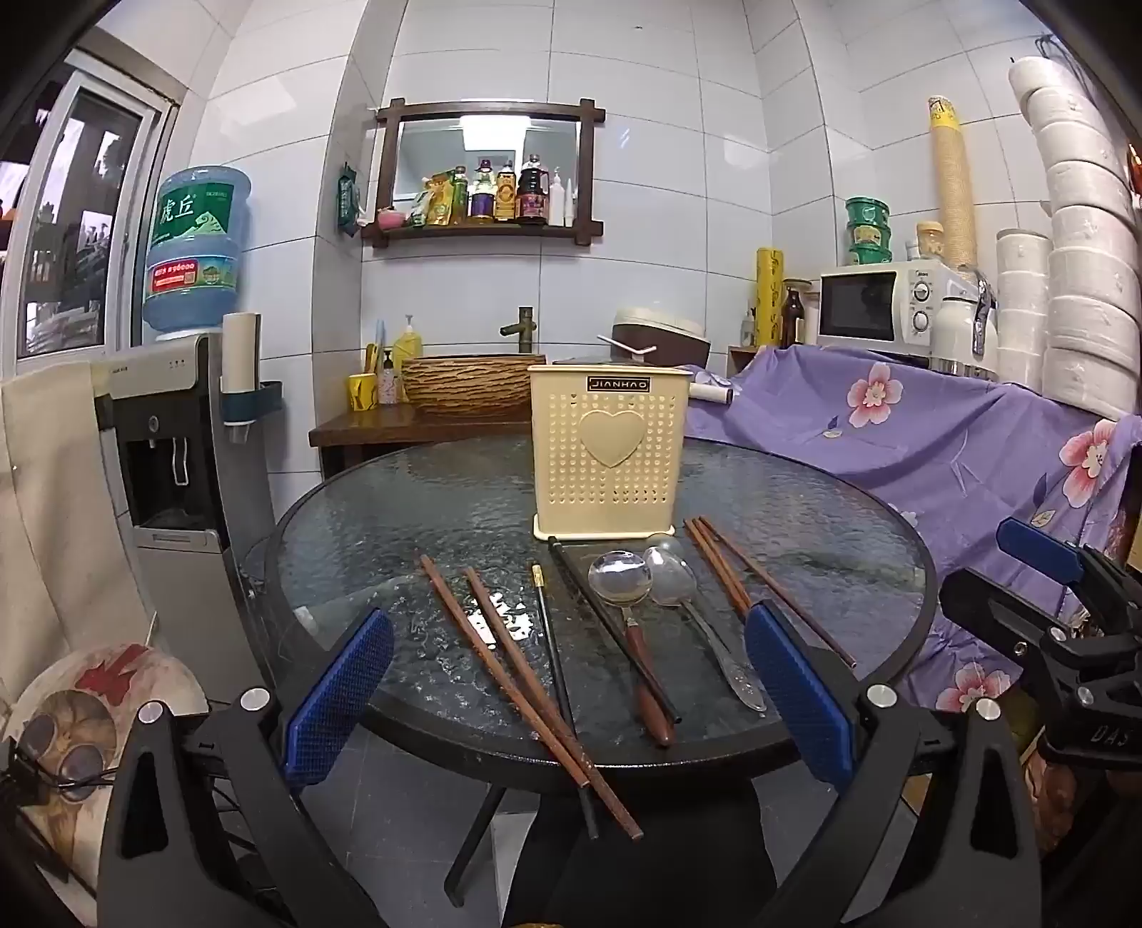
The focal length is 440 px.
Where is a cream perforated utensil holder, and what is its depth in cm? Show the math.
Position in the image: (609, 451)
Endpoints: (609, 365), (609, 537)
Apparent size = 537 - 365 = 172 px
Physical size ~ 15.7 cm
Depth = focal length * physical size / apparent size = 440 * 15.7 / 172 = 40.2 cm
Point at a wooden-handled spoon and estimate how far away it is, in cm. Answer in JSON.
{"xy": [619, 575], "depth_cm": 30.4}
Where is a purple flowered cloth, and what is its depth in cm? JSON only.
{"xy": [928, 443], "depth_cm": 62.0}
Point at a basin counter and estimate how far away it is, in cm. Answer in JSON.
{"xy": [427, 422], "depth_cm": 96.9}
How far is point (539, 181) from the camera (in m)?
1.121
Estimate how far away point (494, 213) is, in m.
1.158
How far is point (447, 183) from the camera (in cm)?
109.3
